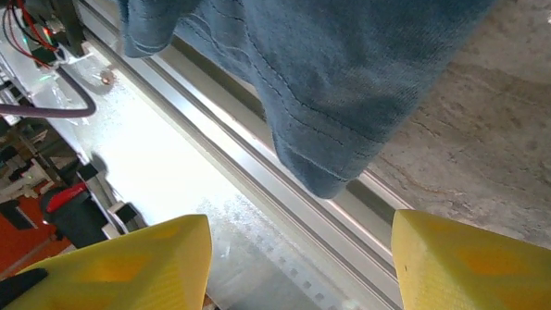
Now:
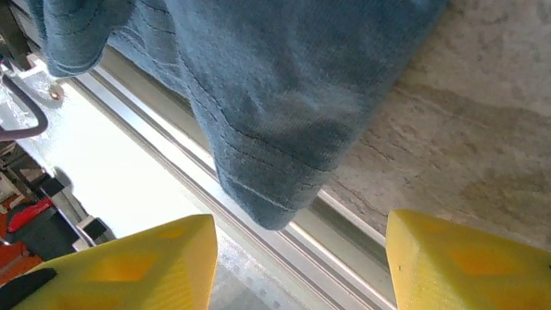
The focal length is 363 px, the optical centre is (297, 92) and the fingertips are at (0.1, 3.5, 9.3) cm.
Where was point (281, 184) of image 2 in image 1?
[338, 154]
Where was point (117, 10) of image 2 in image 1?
out of view
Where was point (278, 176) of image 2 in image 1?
[335, 146]
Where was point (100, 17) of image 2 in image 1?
[174, 4]
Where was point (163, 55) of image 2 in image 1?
[228, 39]
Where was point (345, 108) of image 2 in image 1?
[404, 84]
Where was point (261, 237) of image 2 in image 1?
[297, 216]
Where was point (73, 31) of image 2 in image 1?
[155, 15]
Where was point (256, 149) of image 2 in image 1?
[317, 121]
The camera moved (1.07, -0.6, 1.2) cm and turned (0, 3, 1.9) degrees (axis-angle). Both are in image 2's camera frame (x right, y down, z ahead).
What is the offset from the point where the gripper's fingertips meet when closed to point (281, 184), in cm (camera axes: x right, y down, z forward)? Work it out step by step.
Same point in image 1: (338, 154)
Lens distortion: small
Without the rotation = (338, 154) rotated by (0, -3, -1.9) degrees = (321, 153)
Disparity in x = 321 - 281 = 40 px
Pixels from centre = 321 - 297 = 24 px
Depth = (focal length * move right - pixels from centre * move ahead) / disparity = (363 * 1.07 - 24 * 1.2) / 40 = (388.41 - 28.8) / 40 = 359.61 / 40 = 9.0 cm
Right of the camera = (x - centre x) * depth / focal length = (281 - 297) * 9.0 / 363 = -0.4 cm
Down from the camera = (y - centre y) * depth / focal length = (184 - 92) * 9.0 / 363 = 2.3 cm
From the fingertips = (right, down, depth) - fingertips = (-0.4, 2.3, 9.0) - (0.1, 3.5, 9.3) = (-0.5, -1.2, -0.3) cm
Between the fingers? maybe
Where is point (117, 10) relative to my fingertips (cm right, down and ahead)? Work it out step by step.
Same point in image 1: out of view, so can't triangulate
Estimated depth: about 11.6 cm
Right of the camera = (x - centre x) * depth / focal length = (117 - 297) * 11.6 / 363 = -5.8 cm
Down from the camera = (y - centre y) * depth / focal length = (10 - 92) * 11.6 / 363 = -2.6 cm
From the fingertips = (right, down, depth) - fingertips = (-5.8, -2.6, 11.6) - (0.1, 3.5, 9.3) = (-5.9, -6.1, 2.3) cm
Between the fingers? no
